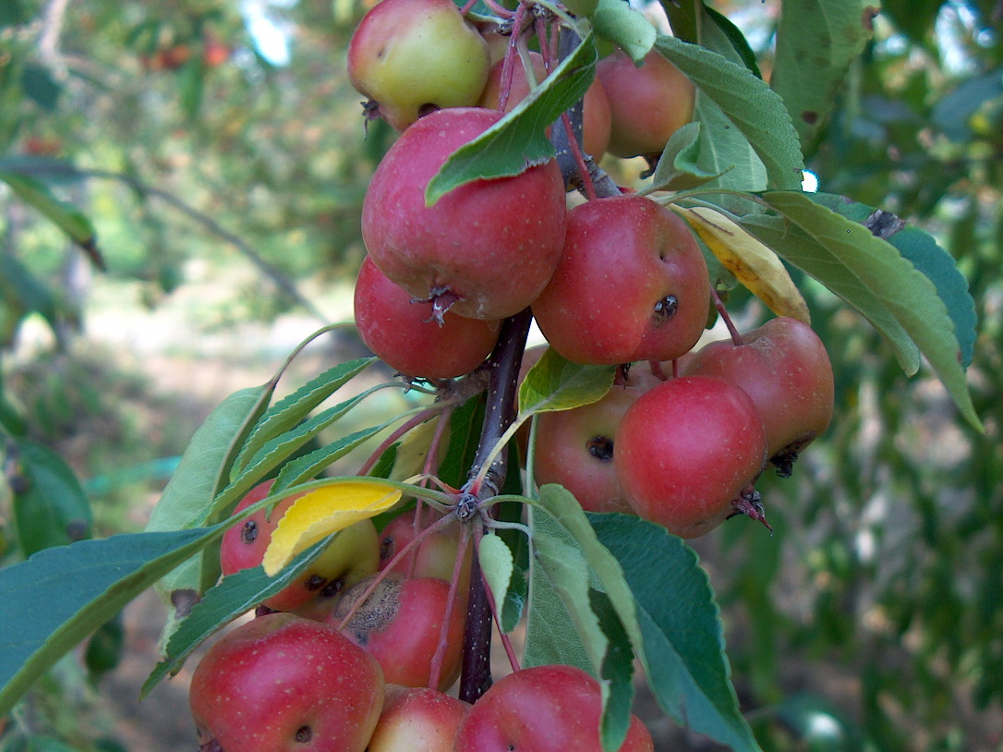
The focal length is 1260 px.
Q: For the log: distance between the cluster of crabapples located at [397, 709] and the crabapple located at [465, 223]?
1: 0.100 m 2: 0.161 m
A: 1
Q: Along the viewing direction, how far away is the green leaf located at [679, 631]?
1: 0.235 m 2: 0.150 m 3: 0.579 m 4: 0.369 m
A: 1
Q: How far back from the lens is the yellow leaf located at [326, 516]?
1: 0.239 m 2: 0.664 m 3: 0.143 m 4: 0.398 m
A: 1
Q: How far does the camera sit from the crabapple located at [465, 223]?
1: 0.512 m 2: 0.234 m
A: 2
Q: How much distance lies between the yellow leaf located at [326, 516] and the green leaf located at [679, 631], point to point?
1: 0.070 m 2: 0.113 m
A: 1
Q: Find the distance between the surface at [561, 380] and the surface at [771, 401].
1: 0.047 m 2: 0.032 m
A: 1
